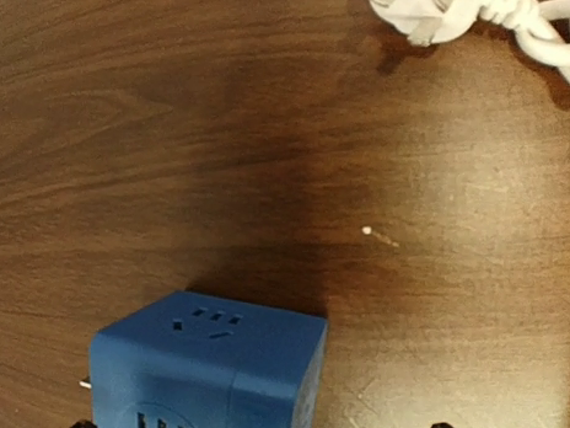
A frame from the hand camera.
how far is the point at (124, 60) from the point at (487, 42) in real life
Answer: 5.6 inches
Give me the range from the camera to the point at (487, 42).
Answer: 5.0 inches
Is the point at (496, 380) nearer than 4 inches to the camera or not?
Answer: No
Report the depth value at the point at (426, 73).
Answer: 5.2 inches
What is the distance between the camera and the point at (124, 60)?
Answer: 6.2 inches
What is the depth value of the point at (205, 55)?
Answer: 5.9 inches
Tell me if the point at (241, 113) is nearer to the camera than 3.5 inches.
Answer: No
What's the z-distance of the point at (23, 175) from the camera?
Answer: 6.9 inches
